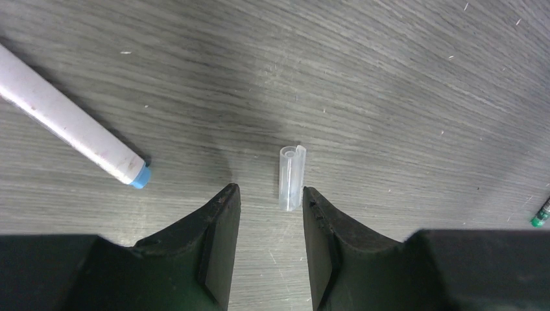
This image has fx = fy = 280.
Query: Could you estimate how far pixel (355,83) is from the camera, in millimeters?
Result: 141 mm
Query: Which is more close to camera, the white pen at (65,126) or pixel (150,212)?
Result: The white pen at (65,126)
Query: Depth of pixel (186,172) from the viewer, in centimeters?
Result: 13.9 cm
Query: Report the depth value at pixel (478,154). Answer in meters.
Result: 0.216 m
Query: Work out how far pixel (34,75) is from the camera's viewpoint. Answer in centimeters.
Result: 9.3 cm
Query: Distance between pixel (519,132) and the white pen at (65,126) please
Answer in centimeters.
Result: 29.1 cm
